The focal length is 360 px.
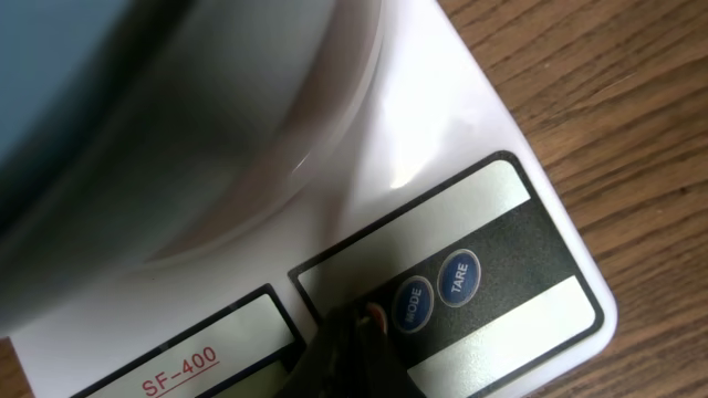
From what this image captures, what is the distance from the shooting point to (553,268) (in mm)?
95

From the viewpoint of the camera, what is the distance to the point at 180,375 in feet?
0.32

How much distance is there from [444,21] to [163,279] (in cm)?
10.5

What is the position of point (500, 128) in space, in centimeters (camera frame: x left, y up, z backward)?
(-3.9, 1.9, -9.5)

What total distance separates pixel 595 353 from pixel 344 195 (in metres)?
0.08

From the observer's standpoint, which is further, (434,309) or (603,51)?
(603,51)

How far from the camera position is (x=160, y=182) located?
9.7 cm

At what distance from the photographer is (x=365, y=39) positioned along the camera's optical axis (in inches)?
3.85

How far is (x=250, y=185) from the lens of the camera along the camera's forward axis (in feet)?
0.32

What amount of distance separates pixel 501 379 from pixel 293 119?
0.09 m

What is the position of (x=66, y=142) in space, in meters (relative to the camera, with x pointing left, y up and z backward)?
(0.077, 0.016, -0.095)

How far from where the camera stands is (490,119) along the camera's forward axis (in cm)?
9.6

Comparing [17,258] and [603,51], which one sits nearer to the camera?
[17,258]

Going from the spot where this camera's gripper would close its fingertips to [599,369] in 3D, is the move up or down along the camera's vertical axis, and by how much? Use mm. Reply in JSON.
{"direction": "down", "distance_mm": 18}

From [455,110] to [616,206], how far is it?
64 millimetres

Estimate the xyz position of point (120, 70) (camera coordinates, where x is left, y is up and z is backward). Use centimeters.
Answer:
(6.3, 3.5, -9.5)

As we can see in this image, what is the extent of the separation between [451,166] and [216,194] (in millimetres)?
64

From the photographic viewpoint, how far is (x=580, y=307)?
9.5 centimetres

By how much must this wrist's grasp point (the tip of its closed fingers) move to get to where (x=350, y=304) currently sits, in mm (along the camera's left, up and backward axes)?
(0, 6, -1)

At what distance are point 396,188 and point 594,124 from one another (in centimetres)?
7.2

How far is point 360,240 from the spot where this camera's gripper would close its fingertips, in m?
0.02

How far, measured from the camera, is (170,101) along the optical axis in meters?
0.10

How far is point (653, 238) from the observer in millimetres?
111

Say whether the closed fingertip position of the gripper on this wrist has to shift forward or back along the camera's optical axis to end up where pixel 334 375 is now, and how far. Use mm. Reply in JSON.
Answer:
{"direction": "back", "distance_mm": 30}
